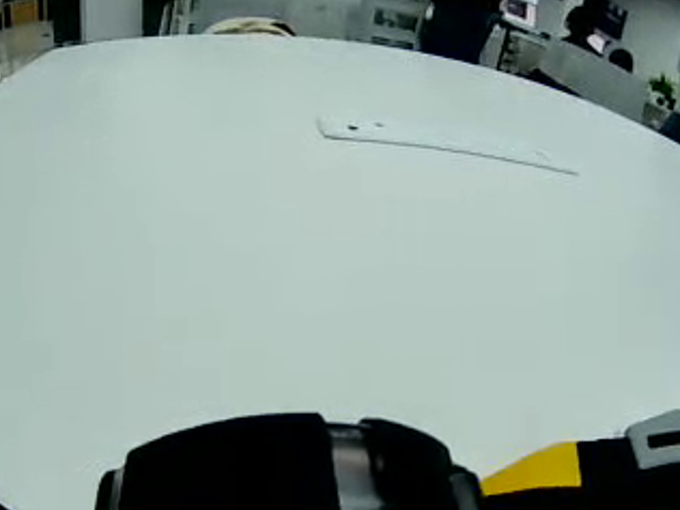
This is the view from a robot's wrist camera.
| nearer the camera, point (446, 65) or point (205, 267) | point (205, 267) |
| real distance point (48, 397) to point (205, 267) (centimetres) | 10.4 |
| 3D dist point (377, 272) to point (496, 203) (centimetres) | 15.8 |
| viewer distance to point (418, 39) (centimetres) | 296.5 |
| point (29, 265) distance from lens (centimetres) | 21.0 |
| estimated depth of point (496, 203) (centimetres) | 35.3 |
